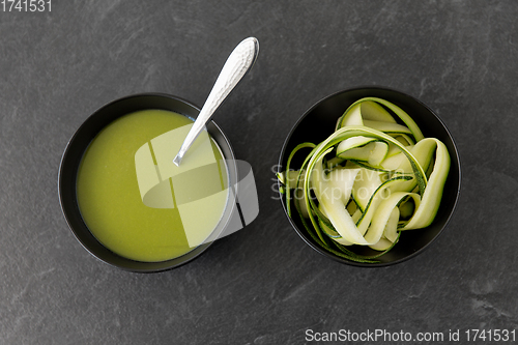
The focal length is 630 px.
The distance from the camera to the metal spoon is fifty-three centimetres.
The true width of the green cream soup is thirteen centimetres.
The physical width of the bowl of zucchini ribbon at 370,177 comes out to fifteen centimetres.
